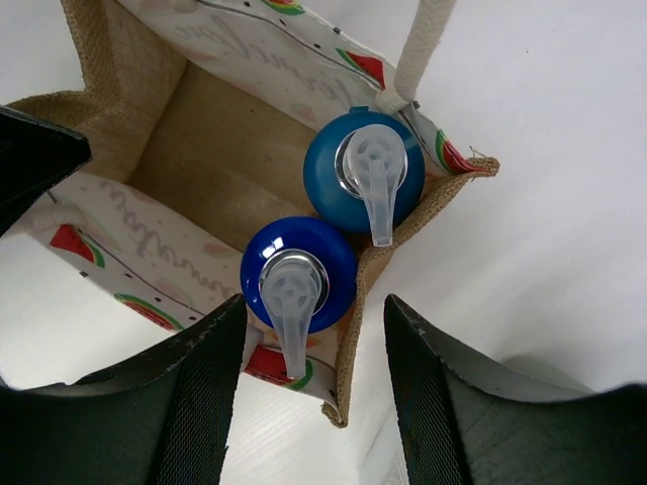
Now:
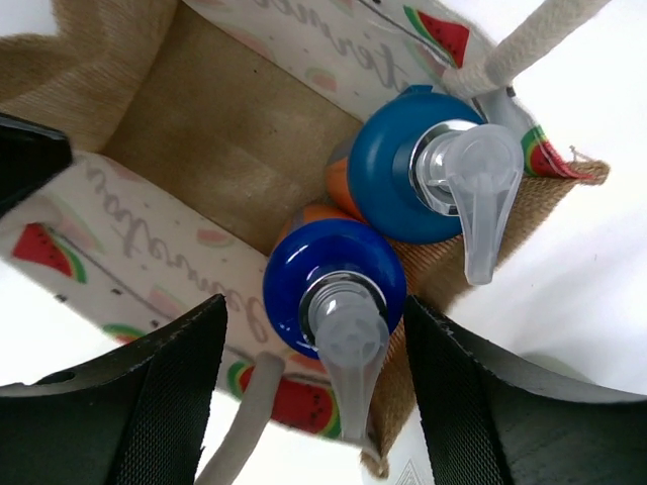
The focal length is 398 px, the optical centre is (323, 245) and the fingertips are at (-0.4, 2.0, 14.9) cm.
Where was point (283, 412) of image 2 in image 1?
[257, 368]
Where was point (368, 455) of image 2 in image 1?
[328, 405]
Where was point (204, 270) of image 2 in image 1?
[206, 272]
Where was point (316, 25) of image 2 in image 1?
[288, 69]
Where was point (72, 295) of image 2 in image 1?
[92, 273]
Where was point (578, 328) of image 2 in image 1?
[563, 332]
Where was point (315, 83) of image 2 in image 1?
[300, 116]
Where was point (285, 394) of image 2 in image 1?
[261, 357]
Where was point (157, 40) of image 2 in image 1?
[168, 91]
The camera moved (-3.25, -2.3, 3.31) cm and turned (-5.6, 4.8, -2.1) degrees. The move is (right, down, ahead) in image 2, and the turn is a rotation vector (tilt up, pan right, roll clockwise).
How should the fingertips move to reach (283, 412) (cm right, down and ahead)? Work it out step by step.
Same point in image 1: (257, 368)
Lens distortion: small
Corrected for the turn = (257, 368) rotated by (5.6, -4.8, 2.1) degrees = (220, 325)
Parallax in y = 325 - 412 = -87 px
Pixels from centre = 325 - 245 = 80 px
Depth = (focal length * move down - pixels from centre * move ahead) / parallax = (398 * (-2.3) - 80 * 3.31) / (-87) = (-915.4 - 264.8) / (-87) = -1180.2 / (-87) = 13.6 cm
Right of the camera = (x - centre x) * depth / focal length = (283 - 323) * 13.6 / 398 = -1.4 cm
Down from the camera = (y - centre y) * depth / focal length = (412 - 245) * 13.6 / 398 = 5.7 cm
Offset = (right, down, depth) - fingertips = (-1.4, 5.7, 13.6) - (-0.4, 2.0, 14.9) = (-1.0, 3.7, -1.3) cm
Between the fingers? maybe
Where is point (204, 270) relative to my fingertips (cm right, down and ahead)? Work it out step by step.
Same point in image 1: (206, 272)
Lens distortion: small
Corrected for the turn = (206, 272) rotated by (5.6, -4.8, 2.1) degrees = (169, 228)
Parallax in y = 228 - 270 = -42 px
Pixels from centre = 228 - 245 = -17 px
Depth = (focal length * move down - pixels from centre * move ahead) / parallax = (398 * (-2.3) - (-17) * 3.31) / (-42) = (-915.4 - (-56.27)) / (-42) = -859.13 / (-42) = 20.5 cm
Right of the camera = (x - centre x) * depth / focal length = (204 - 323) * 20.5 / 398 = -6.1 cm
Down from the camera = (y - centre y) * depth / focal length = (270 - 245) * 20.5 / 398 = 1.3 cm
Offset = (right, down, depth) - fingertips = (-6.1, 1.3, 20.5) - (-0.4, 2.0, 14.9) = (-5.7, -0.7, 5.6) cm
Between the fingers? no
